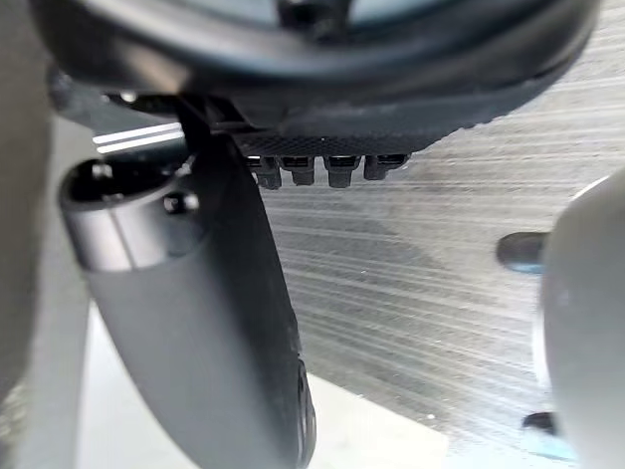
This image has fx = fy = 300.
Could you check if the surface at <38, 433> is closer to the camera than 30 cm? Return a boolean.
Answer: True
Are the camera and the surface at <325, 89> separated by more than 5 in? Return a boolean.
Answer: False
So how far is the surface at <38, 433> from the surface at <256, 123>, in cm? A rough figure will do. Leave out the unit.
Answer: 27
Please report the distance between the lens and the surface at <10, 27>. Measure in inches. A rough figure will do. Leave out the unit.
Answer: 6
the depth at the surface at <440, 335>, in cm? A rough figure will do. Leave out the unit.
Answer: 59
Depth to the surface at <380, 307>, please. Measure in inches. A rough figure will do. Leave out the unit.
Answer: 26
